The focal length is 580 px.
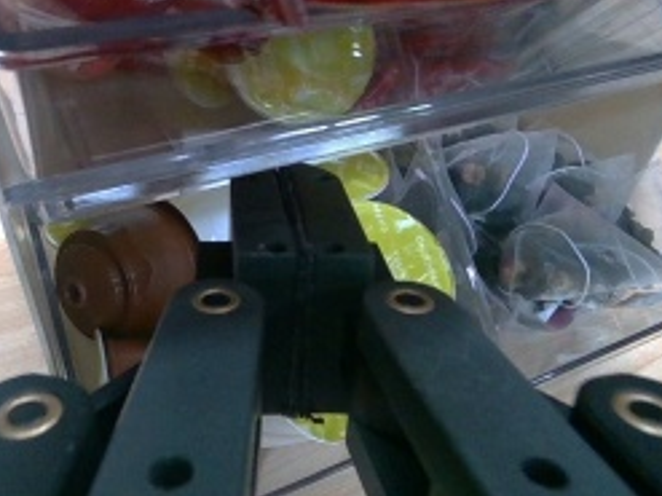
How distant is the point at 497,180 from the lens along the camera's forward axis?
0.245m

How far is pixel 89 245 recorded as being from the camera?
16.8cm

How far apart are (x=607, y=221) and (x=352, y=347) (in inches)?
7.48

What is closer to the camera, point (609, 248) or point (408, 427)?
point (408, 427)

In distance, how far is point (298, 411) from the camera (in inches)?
3.68

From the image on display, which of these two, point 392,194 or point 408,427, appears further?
point 392,194

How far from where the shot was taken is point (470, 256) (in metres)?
0.236

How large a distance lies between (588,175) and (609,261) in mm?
47

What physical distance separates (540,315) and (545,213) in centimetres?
4.5

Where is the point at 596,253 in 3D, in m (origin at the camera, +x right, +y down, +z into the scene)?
(0.097, 0.002, 0.234)

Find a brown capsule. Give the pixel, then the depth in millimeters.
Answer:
(119, 274), 170 millimeters

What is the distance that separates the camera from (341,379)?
0.305 feet

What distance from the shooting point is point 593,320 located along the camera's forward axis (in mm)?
239

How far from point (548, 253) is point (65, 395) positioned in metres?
0.199

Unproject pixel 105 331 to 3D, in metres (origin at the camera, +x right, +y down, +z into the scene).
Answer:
(-0.066, 0.025, 0.164)

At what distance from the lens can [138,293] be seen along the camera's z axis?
17.1 cm

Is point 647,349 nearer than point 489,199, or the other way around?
point 489,199

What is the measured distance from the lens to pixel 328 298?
9.0 centimetres
